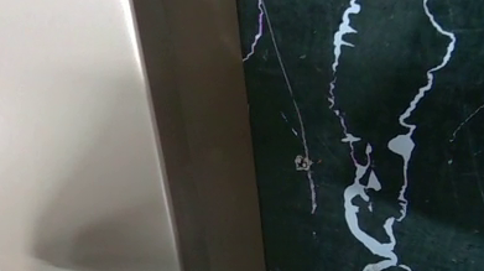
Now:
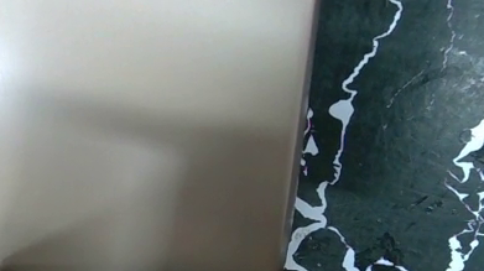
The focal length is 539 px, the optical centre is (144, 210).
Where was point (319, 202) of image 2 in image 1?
[388, 239]
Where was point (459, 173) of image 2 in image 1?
out of view
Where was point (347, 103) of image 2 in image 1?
[406, 138]
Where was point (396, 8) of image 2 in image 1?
[449, 39]
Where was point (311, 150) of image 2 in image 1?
[373, 185]
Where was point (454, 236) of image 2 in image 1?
out of view
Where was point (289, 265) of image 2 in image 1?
out of view
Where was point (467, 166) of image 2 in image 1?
out of view
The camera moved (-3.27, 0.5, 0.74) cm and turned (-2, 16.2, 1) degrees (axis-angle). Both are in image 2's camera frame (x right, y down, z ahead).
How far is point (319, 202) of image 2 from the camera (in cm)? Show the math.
In image 1: (388, 239)
Lens distortion: small
With the camera's turn undone = (388, 239) rotated by (2, -16.2, -1) degrees = (221, 216)
Parallax in x = 221 − 319 = -98 px
Pixels from centre = 221 − 144 = 77 px
Depth = (focal length × move right − pixels from centre × move ahead) / parallax = (539 × (-3.27) − 77 × 0.74) / (-98) = (-1762.53 − 56.98) / (-98) = -1819.51 / (-98) = 18.6 cm
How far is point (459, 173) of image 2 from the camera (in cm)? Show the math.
In image 1: out of view, so can't triangulate
Depth by eye ≈ 16.5 cm
